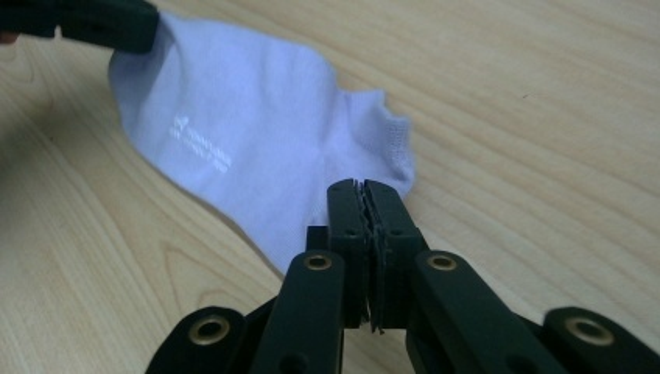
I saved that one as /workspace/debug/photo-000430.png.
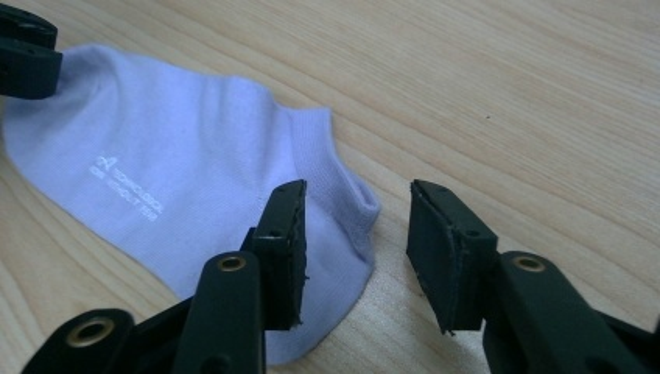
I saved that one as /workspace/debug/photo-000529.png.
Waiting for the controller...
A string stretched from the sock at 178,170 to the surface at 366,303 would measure 0.090 metres.
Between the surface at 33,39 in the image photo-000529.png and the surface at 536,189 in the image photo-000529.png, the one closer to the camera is the surface at 536,189 in the image photo-000529.png.
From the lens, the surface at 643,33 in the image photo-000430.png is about 0.155 metres away.
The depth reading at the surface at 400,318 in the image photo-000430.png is 0.077 metres.
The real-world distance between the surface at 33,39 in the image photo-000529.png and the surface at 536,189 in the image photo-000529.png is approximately 0.223 metres.
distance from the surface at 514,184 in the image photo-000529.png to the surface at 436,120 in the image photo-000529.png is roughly 0.039 metres
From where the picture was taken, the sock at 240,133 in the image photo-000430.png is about 0.147 metres away.
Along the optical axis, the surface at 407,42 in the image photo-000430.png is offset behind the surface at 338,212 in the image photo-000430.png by 0.093 metres.
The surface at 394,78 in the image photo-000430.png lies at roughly 0.168 metres from the camera.
